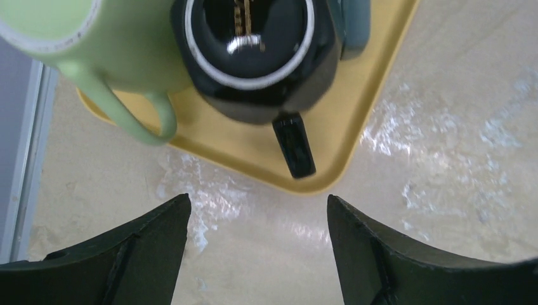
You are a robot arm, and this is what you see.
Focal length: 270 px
How far are the tips of the gripper jaws from the yellow tray near (238,145)? Answer: The fingertips are 78 mm from the yellow tray near (238,145).
By how much, and which way, is the light green mug near (103,39) off to the side of the gripper? Answer: 67 mm left, approximately.
What is the projected distance from the fingertips to the light green mug near (103,39) along the approach direction? Answer: 36 mm in the pointing direction.
